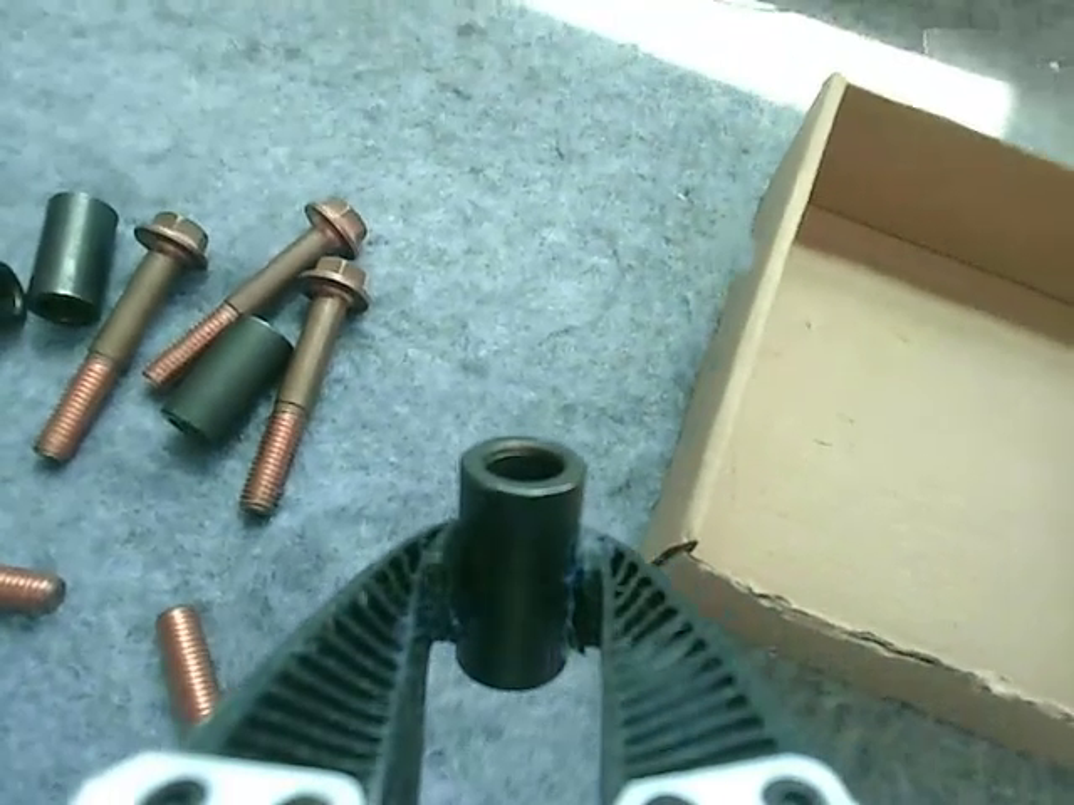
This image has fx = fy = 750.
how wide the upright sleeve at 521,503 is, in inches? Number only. 0.8
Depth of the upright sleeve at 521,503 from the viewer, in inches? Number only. 4.1
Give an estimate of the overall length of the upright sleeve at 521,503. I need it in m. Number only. 0.038
